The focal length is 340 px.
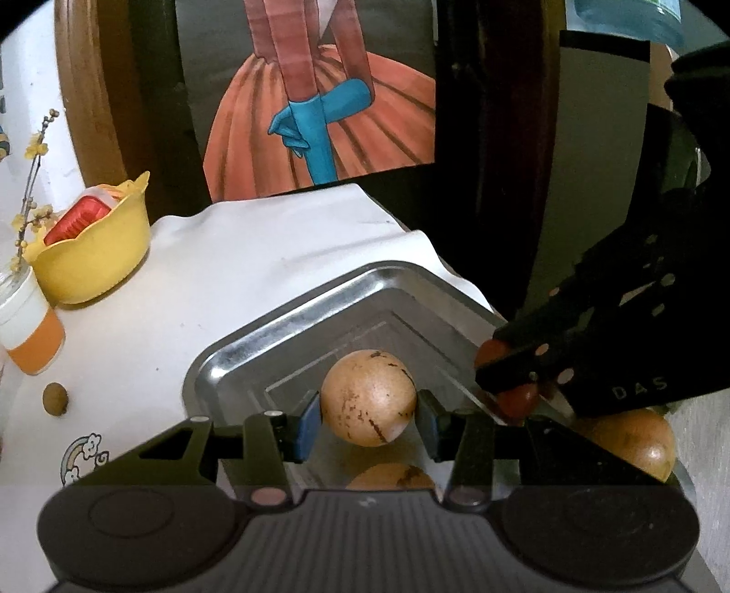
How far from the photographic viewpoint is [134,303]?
0.305 meters

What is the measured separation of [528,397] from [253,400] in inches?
6.47

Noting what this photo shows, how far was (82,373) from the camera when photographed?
0.228m

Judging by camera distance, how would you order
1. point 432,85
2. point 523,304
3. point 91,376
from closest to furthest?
point 91,376 < point 432,85 < point 523,304

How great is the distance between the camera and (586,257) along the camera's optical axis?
158mm

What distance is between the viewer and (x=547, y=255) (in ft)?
2.461

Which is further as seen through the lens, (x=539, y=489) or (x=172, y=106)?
(x=172, y=106)

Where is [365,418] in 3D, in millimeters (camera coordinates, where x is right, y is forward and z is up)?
(-1, 137, -42)

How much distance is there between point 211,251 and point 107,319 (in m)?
0.151

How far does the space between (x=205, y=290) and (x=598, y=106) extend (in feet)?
2.373

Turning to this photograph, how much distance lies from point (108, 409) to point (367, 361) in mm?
216

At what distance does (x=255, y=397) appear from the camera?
8.16 inches

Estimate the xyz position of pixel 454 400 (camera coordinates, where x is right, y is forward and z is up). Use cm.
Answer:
(5.1, 19.2, -4.9)

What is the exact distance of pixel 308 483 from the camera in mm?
162

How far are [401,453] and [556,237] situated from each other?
2.402ft

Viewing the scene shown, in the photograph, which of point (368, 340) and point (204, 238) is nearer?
point (368, 340)

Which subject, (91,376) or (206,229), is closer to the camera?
(91,376)

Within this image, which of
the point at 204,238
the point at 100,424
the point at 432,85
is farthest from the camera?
the point at 432,85

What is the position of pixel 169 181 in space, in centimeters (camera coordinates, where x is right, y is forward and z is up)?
(-43.2, 60.3, 29.6)

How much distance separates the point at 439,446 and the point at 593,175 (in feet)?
2.264

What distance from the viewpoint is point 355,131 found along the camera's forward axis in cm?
71.6

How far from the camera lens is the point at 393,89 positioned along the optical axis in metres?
0.679

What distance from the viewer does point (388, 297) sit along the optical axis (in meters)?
0.264
